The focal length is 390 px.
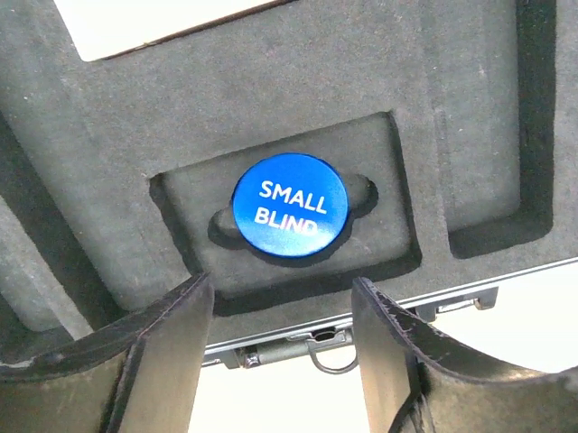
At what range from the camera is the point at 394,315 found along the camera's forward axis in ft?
0.33

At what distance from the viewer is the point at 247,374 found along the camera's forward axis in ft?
0.84

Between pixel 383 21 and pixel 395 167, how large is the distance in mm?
53

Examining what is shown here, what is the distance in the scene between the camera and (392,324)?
0.09 m

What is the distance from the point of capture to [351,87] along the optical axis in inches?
5.04

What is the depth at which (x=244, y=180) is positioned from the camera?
5.99 inches

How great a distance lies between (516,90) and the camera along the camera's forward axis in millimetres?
148

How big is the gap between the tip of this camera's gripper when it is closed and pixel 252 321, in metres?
0.03

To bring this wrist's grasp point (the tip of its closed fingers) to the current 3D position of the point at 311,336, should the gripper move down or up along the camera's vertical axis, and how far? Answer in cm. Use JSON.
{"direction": "down", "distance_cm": 3.0}

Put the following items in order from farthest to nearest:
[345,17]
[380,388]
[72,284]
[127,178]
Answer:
[72,284] → [127,178] → [345,17] → [380,388]

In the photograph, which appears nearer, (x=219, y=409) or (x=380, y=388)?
(x=380, y=388)

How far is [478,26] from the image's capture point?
13.9 centimetres

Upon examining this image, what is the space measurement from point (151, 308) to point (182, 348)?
1.5 cm

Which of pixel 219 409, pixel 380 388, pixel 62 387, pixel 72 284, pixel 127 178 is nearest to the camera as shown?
pixel 62 387

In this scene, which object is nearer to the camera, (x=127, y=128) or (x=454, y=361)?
(x=454, y=361)

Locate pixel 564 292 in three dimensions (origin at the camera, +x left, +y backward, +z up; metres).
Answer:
(-0.167, -0.229, -0.046)

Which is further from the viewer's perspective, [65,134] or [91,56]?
[65,134]

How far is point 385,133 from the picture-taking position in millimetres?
145

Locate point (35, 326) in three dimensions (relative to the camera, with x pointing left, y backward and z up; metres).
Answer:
(0.131, -0.204, -0.057)

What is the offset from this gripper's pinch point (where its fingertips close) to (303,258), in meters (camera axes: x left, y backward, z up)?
(-0.009, -0.022, 0.007)

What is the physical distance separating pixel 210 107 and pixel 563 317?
0.25m

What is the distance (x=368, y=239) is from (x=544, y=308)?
14.9 centimetres

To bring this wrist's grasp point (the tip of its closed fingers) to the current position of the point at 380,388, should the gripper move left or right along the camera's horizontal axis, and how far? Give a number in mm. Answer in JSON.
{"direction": "right", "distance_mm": 25}

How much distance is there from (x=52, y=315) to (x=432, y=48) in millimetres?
215

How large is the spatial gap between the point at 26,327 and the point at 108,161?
0.12 metres

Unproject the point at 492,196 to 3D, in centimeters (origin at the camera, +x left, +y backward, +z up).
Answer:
(-9.0, -16.8, 0.9)

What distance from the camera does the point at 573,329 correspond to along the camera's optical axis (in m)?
0.24
